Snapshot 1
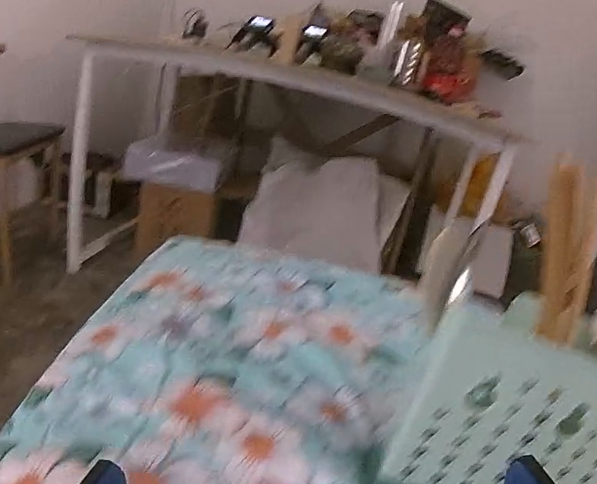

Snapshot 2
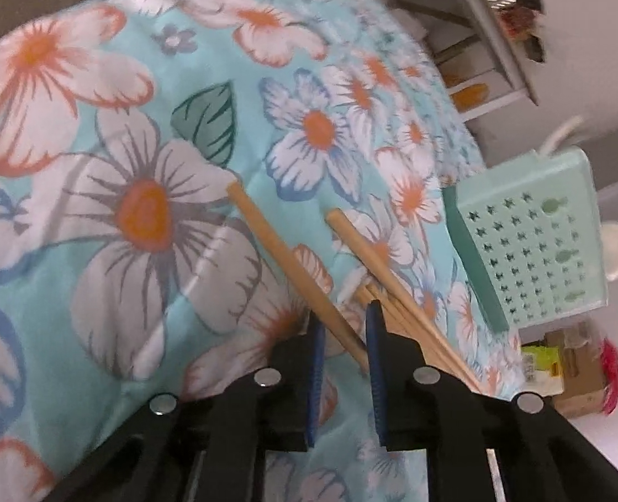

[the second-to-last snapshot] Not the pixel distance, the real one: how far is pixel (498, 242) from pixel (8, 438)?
6.3 feet
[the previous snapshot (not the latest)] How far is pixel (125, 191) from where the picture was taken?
6.2 feet
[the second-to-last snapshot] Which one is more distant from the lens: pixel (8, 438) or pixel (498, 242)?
pixel (498, 242)
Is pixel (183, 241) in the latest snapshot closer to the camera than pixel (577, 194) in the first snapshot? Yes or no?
yes
